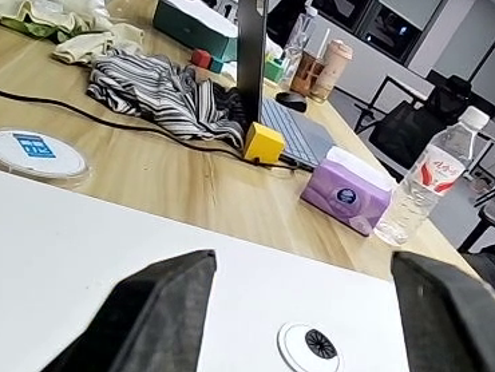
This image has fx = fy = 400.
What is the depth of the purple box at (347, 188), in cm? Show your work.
Actual size ≈ 11.8 cm
Edge pixels: (315, 169), (384, 210)
Size in the image = sqrt((384 - 315)^2 + (210 - 169)^2) = 80 px
Depth = focal length * actual size / size in the image = 400 * 11.8 / 80 = 59.0 cm
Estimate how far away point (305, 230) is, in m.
0.527
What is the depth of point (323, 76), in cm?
125.7
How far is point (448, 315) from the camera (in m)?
0.067
